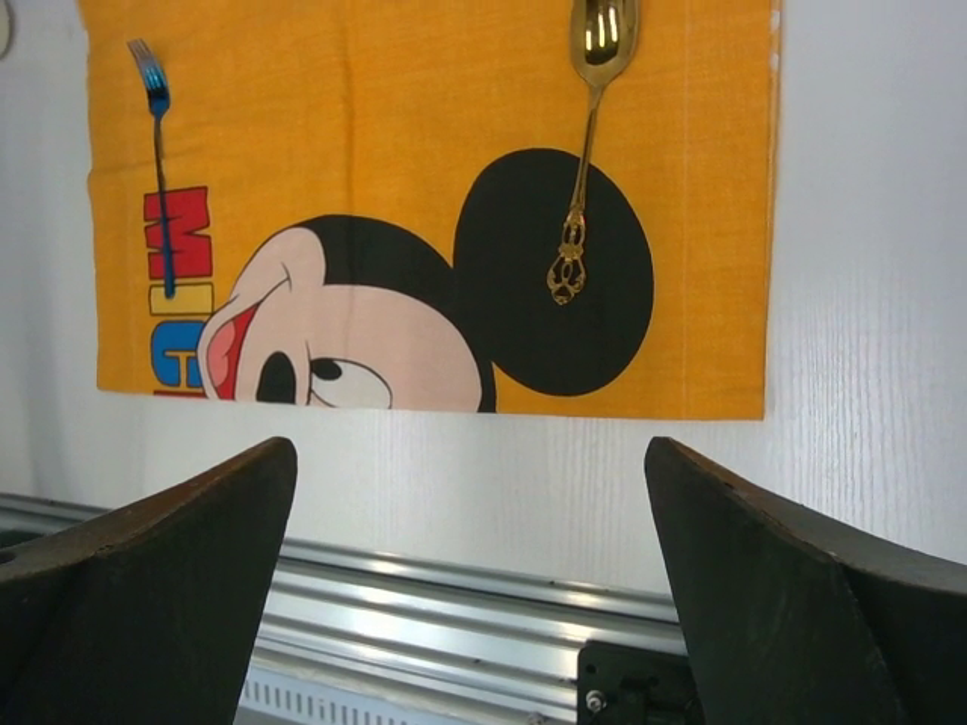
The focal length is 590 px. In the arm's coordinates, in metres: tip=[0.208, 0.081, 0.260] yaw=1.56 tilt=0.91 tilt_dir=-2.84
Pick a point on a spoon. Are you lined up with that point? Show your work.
Spoon: at (596, 52)
Spot straight below the gripper: (612, 391)
Error right in the picture ~ -0.008 m
Error up in the picture ~ 0.209 m
Picture right, in the arm's axes = (cos(yaw), sin(yaw)) = (cos(1.56), sin(1.56)) = (0.011, 1.000)
Picture up, in the arm's axes = (-sin(yaw), cos(yaw)) = (-1.000, 0.011)
Move = error right * picture right + error up * picture up = -0.008 * (0.011, 1.000) + 0.209 * (-1.000, 0.011) = (-0.209, -0.006) m
Target = tip + move = (0.208, 0.081) + (-0.209, -0.006) = (-0.001, 0.075) m
Length of the move = sqrt((-0.209)**2 + (-0.006)**2) = 0.209 m
Lined up (within 0.02 m)? 0.209 >= 0.02, so no
